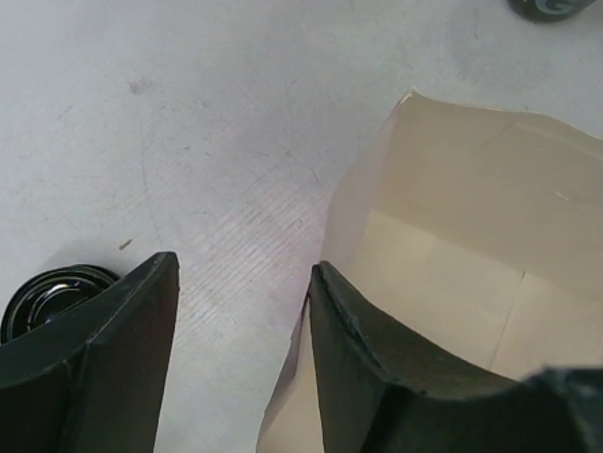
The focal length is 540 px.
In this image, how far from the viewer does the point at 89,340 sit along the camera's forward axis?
0.277ft

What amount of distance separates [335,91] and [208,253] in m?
0.162

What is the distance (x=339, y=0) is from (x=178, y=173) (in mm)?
191

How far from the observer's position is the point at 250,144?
422 mm

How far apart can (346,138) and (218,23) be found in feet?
0.468

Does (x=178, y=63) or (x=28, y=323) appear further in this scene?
(x=178, y=63)

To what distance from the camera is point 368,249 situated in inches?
16.11

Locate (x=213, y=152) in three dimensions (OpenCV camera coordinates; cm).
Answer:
(-7.0, -5.9, 42.2)

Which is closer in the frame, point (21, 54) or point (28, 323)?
point (28, 323)

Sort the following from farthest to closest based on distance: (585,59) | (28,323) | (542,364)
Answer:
1. (585,59)
2. (542,364)
3. (28,323)

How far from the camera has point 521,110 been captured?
1.388ft

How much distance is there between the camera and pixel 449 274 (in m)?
0.406

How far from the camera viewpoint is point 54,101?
426 mm

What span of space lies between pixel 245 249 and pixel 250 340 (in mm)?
68

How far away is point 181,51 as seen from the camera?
0.430m

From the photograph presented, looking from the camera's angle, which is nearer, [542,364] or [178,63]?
[542,364]

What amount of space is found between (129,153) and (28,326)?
150 millimetres

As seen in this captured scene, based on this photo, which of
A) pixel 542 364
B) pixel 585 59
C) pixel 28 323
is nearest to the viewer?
pixel 28 323

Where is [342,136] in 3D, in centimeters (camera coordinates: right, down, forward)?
(3.1, -7.1, 42.2)

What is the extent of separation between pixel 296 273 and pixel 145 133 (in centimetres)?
16.4

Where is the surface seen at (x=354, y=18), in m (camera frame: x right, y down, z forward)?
(0.043, -0.168, 0.431)

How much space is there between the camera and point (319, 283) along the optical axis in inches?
5.08

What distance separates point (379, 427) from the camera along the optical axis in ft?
0.216
